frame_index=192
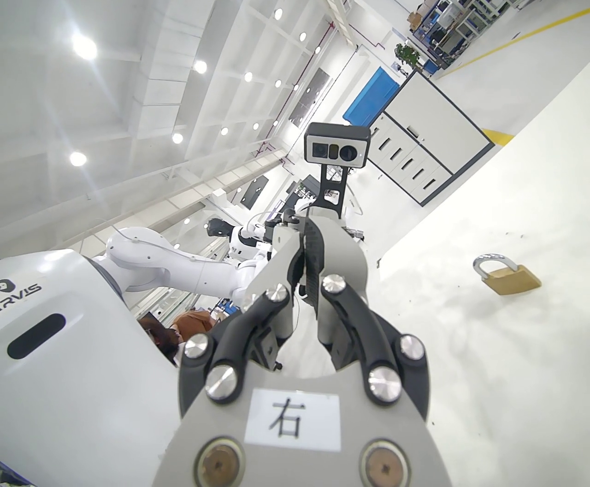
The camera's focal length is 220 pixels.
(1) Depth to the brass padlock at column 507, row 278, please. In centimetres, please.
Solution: About 22.6 cm.
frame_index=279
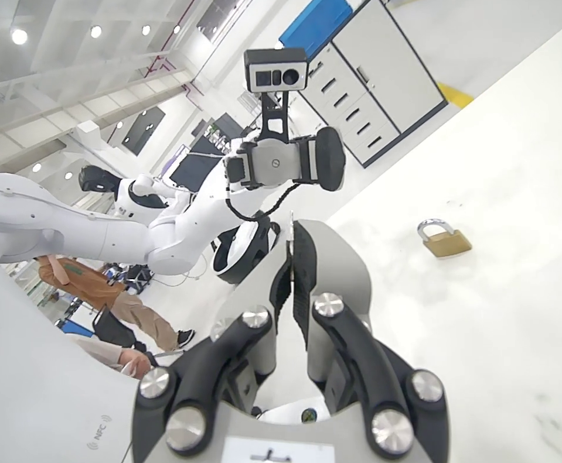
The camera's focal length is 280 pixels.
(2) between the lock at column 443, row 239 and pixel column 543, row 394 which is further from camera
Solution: That's the lock at column 443, row 239.
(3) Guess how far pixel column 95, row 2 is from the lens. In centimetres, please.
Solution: Estimated at 363.6 cm.
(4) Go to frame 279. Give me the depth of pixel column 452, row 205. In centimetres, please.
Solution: Looks like 38.9 cm.
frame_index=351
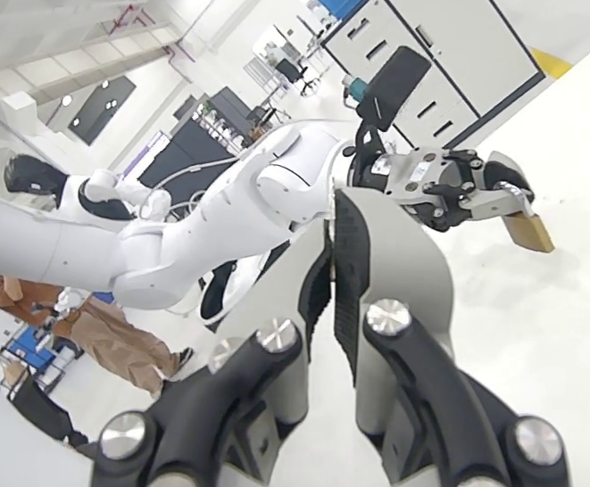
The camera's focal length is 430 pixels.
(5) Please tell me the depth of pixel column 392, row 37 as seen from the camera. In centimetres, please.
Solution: 195.0 cm.
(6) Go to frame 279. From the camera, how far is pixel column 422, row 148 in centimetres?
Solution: I'd estimate 53.3 cm.
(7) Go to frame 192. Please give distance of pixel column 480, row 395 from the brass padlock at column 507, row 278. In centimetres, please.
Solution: Somewhere around 12.0 cm.
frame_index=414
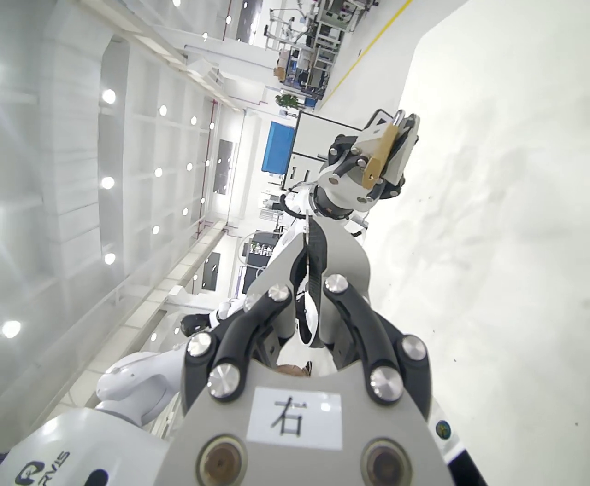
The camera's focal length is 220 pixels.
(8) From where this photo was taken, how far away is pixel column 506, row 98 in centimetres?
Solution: Estimated at 25.8 cm.
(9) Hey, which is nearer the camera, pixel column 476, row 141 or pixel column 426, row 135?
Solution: Pretty sure it's pixel column 476, row 141.
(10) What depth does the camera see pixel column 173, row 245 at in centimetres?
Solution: Its depth is about 527.3 cm.
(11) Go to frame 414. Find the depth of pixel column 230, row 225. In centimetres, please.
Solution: It's about 627.7 cm away.
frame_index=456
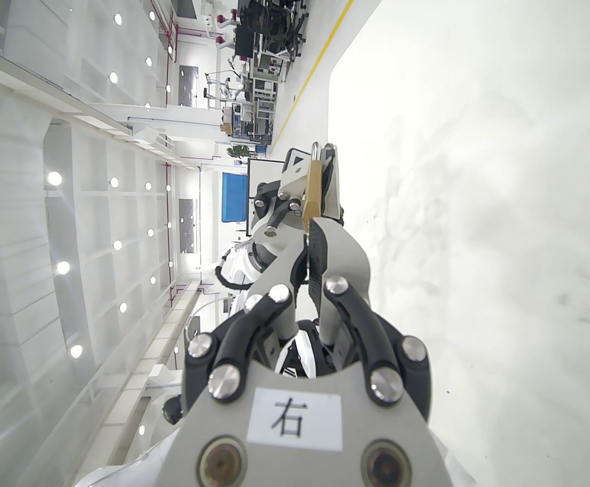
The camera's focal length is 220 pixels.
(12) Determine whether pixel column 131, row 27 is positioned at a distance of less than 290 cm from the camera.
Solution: No.
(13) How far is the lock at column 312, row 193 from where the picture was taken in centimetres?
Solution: About 15.1 cm from the camera.
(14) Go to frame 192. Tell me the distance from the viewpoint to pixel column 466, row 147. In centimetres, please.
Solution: Pixel column 466, row 147 sits about 172.2 cm away.
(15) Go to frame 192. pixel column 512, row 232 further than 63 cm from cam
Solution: No.
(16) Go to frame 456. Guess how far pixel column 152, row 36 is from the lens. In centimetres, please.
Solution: Somewhere near 466.1 cm.
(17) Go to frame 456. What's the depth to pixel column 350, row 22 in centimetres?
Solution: Looks like 185.0 cm.
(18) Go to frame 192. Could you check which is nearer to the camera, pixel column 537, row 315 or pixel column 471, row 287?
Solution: Pixel column 537, row 315.
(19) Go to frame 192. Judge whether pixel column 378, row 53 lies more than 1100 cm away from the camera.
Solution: No.
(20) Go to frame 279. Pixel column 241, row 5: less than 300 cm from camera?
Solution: No.
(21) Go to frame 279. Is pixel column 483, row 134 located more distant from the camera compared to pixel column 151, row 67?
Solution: No.
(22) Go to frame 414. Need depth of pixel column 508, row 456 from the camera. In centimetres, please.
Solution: About 18.4 cm from the camera.
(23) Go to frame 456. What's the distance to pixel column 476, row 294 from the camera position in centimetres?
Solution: Maybe 20.3 cm.
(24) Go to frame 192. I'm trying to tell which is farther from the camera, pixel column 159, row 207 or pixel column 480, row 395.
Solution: My answer is pixel column 159, row 207.
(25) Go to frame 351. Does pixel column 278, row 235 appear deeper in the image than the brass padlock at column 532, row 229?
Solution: Yes.
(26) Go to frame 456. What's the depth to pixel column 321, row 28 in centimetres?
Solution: Around 252.2 cm.
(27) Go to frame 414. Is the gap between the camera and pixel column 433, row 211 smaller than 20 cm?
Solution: No.
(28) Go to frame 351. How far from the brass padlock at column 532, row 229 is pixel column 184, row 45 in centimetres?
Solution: Approximately 648.3 cm.
